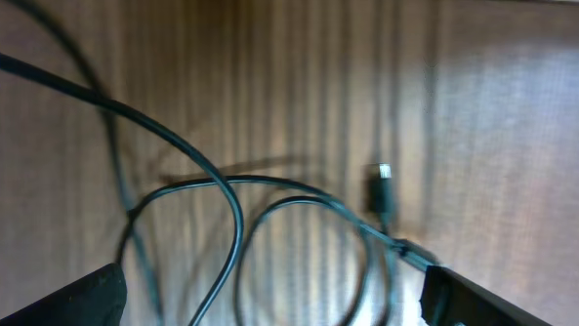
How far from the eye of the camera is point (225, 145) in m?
0.14

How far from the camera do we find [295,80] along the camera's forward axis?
14.2 cm

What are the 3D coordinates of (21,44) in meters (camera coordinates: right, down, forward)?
(-0.111, -0.049, 0.127)

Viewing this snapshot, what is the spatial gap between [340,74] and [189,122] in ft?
0.23

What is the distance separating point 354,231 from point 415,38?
9.4 cm

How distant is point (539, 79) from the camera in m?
0.15

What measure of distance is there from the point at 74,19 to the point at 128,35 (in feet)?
0.07

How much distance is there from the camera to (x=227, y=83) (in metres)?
0.14

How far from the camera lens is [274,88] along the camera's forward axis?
141 millimetres

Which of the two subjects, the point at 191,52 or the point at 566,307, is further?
the point at 566,307

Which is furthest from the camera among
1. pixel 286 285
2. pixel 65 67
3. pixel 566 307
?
pixel 566 307

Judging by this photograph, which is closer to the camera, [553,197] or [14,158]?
[14,158]

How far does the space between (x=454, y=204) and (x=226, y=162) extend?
0.11 metres

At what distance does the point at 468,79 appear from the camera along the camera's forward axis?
0.496 feet

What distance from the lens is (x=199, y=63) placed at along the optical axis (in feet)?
0.45

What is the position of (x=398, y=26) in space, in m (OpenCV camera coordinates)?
(0.049, -0.061, 0.144)

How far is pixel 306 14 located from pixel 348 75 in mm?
32

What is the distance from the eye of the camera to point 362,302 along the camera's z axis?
161mm

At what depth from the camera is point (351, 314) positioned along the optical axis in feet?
0.53

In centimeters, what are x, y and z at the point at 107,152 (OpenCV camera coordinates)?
(-8.1, -0.5, 13.7)

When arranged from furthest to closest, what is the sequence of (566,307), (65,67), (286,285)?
(566,307), (286,285), (65,67)

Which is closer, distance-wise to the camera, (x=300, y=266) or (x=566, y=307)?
(x=300, y=266)

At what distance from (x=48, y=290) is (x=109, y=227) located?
4.3 centimetres
